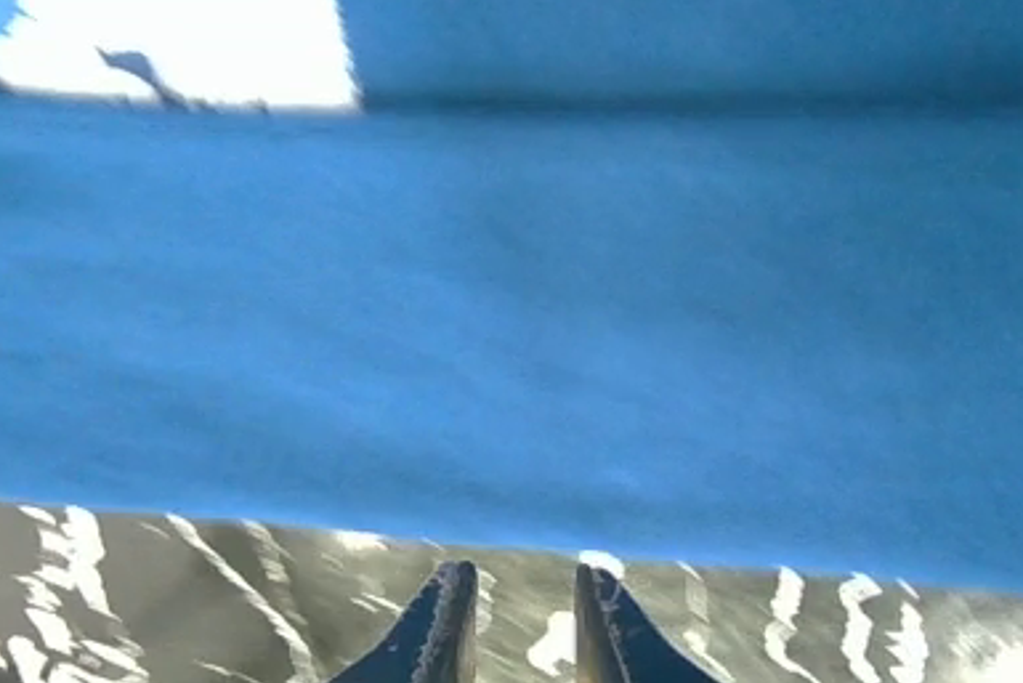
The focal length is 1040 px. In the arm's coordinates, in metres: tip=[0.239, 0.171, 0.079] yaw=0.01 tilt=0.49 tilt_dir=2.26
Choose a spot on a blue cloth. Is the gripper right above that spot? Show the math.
Blue cloth: at (891, 197)
Going straight down, the gripper lands at: (635, 397)
Gap right in the picture ≈ 0.042 m
Gap up in the picture ≈ 0.043 m
Picture right, in the arm's axes = (cos(yaw), sin(yaw)) = (cos(0.01), sin(0.01)) = (1.000, 0.010)
Picture up, in the arm's axes = (-sin(yaw), cos(yaw)) = (-0.010, 1.000)
Move = gap right × picture right + gap up × picture up = 0.042 × (1.000, 0.010) + 0.043 × (-0.010, 1.000) = (0.042, 0.043) m
New position = tip + move = (0.239, 0.171) + (0.042, 0.043) = (0.281, 0.214) m
Distance to move = √(0.042² + 0.043²) = 0.060 m
Lined up (within 0.02 m)? 0.060 ≥ 0.02, so no
